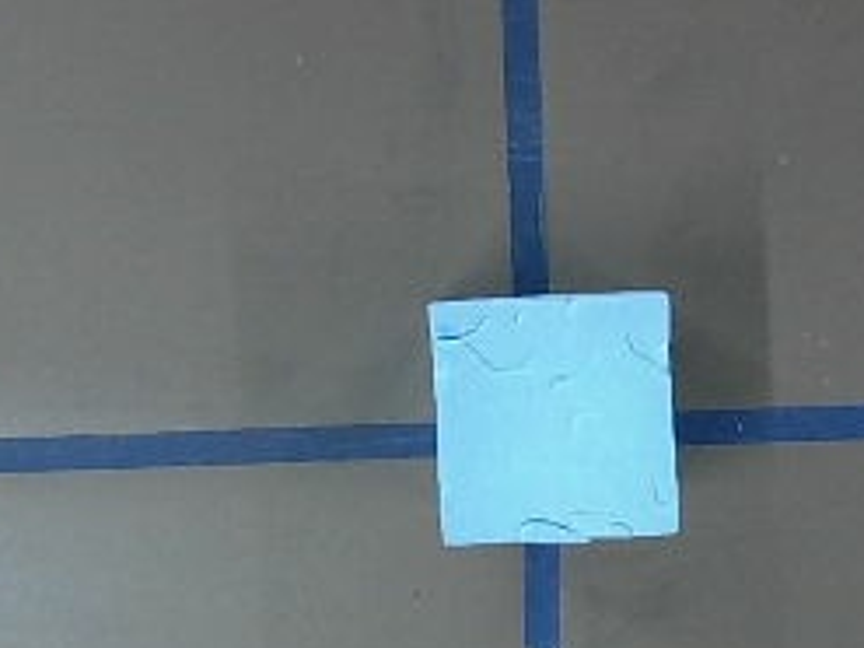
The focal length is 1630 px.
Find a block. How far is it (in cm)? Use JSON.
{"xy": [557, 408], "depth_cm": 40.1}
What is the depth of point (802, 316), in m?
0.458
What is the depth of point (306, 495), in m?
0.464
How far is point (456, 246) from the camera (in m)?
0.453
